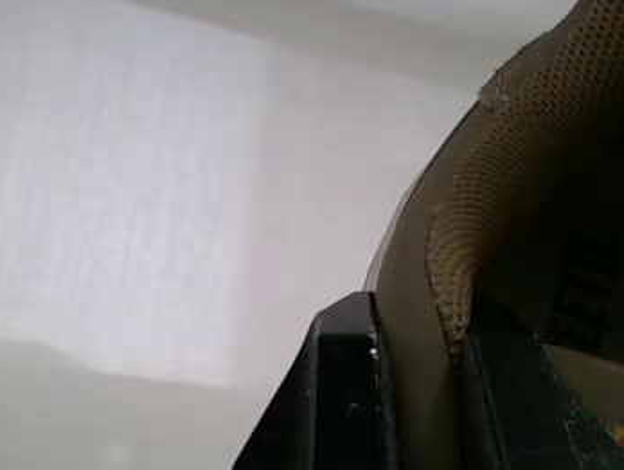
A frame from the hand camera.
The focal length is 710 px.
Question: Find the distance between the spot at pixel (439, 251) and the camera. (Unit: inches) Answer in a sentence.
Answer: Seen from the camera, the spot at pixel (439, 251) lies at a depth of 3.1in.

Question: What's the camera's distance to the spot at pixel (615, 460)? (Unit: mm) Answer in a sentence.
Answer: Seen from the camera, the spot at pixel (615, 460) lies at a depth of 63mm.

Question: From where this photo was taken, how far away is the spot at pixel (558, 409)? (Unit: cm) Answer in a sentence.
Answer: From where the picture was taken, the spot at pixel (558, 409) is about 6.8cm away.

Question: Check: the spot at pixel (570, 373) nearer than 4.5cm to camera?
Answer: no

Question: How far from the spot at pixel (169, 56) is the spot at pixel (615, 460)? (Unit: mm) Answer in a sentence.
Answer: The spot at pixel (169, 56) lies at a distance from the spot at pixel (615, 460) of about 688mm.

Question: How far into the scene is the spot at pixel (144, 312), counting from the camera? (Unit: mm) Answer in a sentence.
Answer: The distance from the camera to the spot at pixel (144, 312) is 615mm.

